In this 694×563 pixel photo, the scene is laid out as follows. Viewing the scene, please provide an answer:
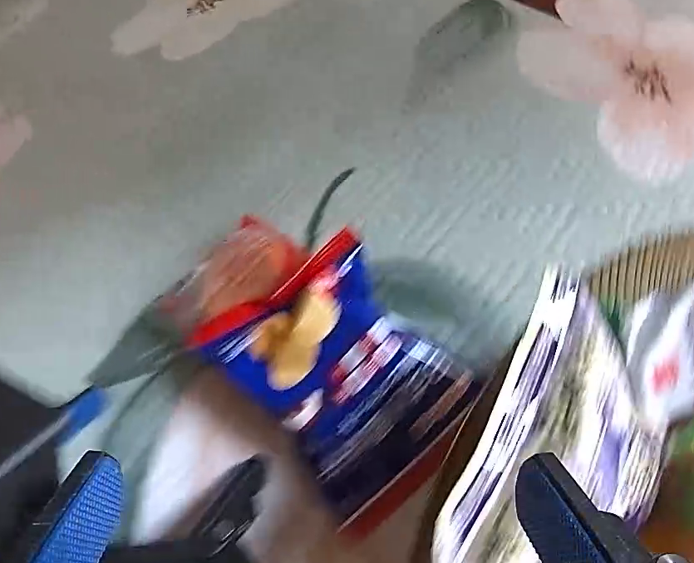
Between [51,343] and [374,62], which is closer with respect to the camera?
[51,343]

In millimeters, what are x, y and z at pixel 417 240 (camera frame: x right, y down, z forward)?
(38, -22, 276)

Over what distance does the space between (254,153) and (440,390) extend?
0.650 feet

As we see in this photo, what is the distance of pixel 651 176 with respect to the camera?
0.885 feet

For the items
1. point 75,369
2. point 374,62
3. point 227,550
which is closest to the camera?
point 227,550

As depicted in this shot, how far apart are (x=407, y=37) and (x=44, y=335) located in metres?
0.34

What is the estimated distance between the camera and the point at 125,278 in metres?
0.30

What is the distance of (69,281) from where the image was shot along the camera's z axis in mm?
306

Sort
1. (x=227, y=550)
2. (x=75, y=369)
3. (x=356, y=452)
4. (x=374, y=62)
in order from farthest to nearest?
(x=374, y=62) → (x=75, y=369) → (x=356, y=452) → (x=227, y=550)

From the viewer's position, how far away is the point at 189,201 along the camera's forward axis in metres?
0.32

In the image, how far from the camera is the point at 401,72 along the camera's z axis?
1.131 ft

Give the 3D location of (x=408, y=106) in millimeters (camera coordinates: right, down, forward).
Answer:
(42, -116, 326)

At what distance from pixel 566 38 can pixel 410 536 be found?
0.36 meters

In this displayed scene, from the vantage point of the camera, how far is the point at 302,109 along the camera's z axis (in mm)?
342

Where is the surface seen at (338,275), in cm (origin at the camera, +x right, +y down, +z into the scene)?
(-0.4, -0.3, 24.3)

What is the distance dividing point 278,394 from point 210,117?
22.5cm

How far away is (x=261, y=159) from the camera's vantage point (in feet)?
1.07

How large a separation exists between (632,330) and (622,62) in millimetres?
250

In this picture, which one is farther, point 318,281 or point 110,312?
point 110,312

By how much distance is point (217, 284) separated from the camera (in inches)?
9.87

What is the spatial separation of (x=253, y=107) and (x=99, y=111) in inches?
6.05

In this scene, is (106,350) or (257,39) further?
(257,39)

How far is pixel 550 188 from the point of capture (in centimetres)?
27.7
